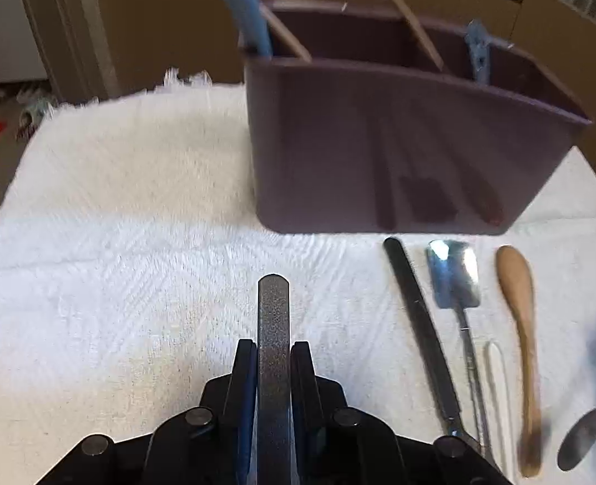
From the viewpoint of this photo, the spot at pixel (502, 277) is 7.6 in away.
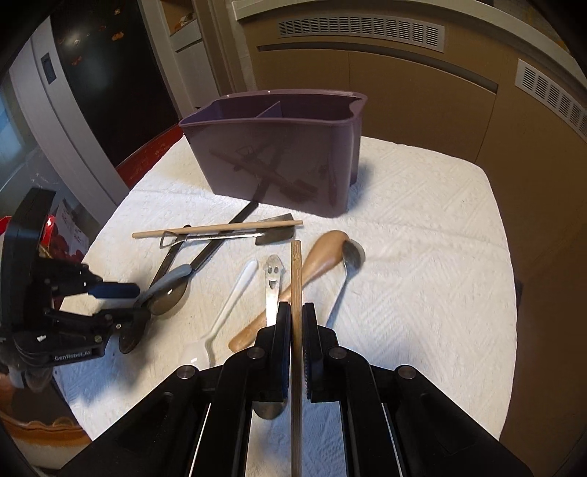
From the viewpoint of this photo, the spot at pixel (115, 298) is 6.9 in away.
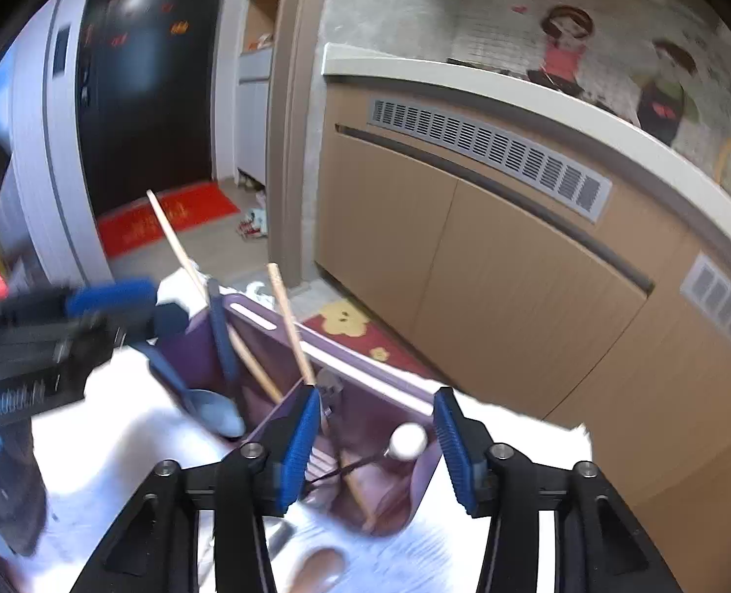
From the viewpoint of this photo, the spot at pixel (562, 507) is 2.2 in away.
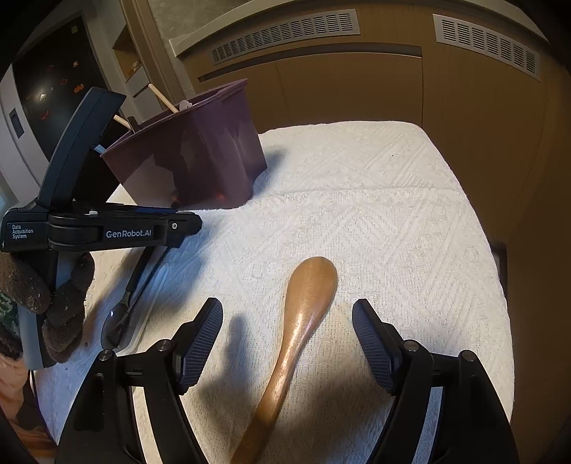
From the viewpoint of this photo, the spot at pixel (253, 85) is 25.5 in away.
